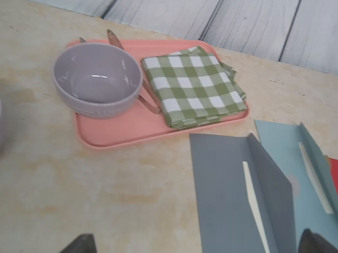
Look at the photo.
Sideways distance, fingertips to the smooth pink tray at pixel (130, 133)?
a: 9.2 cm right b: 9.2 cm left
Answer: b
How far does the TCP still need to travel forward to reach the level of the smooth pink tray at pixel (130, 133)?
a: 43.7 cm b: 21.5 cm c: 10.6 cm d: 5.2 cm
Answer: b
